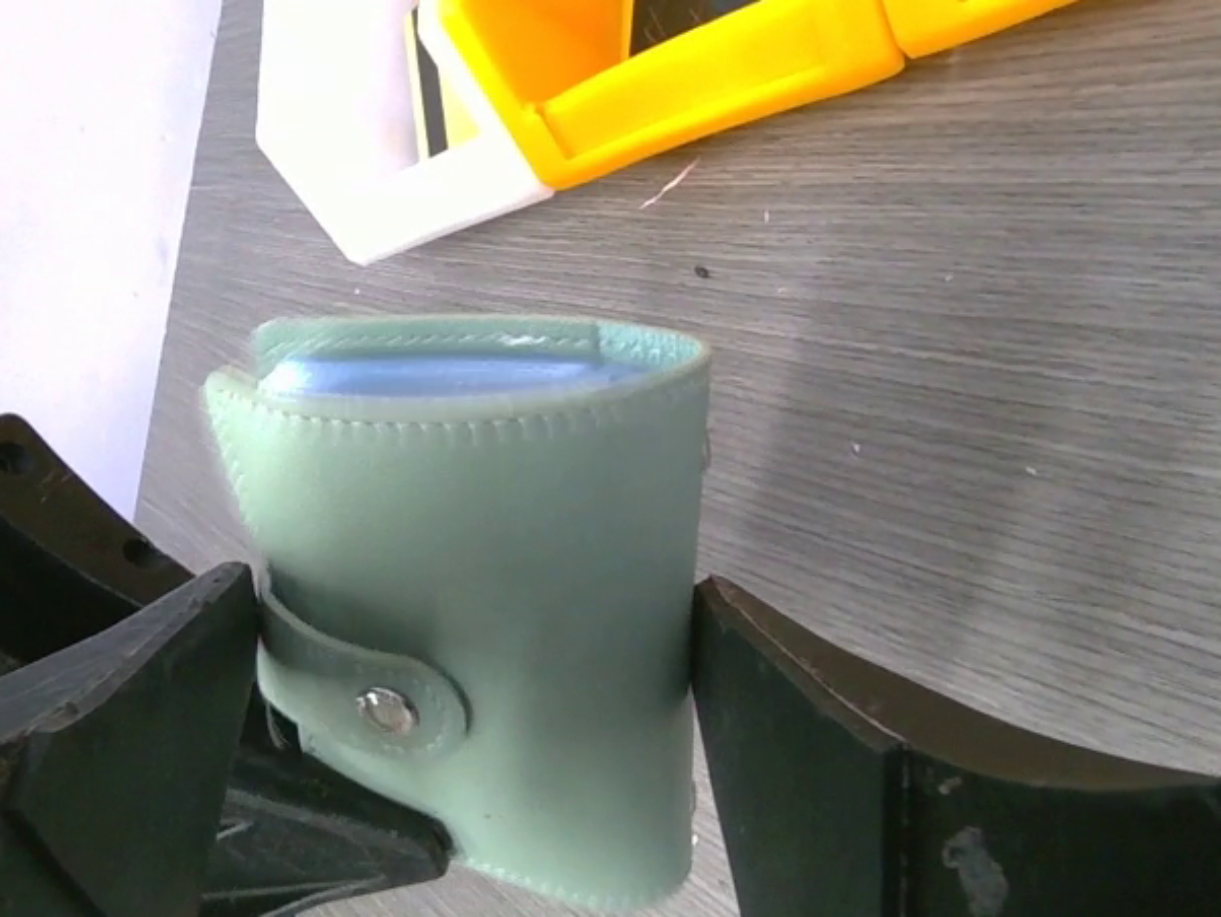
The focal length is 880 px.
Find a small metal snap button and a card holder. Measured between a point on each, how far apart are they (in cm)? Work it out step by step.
Small metal snap button: at (388, 709), depth ≈ 13.8 cm
Card holder: at (497, 528), depth ≈ 11.9 cm
Gap in the image plane ≈ 3.4 cm
Depth gap = 13.8 - 11.9 = 1.9 cm
Distance = √(gap in the image plane² + depth gap²) = √(3.4² + 1.9²) = 3.9 cm
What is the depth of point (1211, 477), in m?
0.185
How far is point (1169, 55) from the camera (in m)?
0.195
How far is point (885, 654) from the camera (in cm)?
23.4
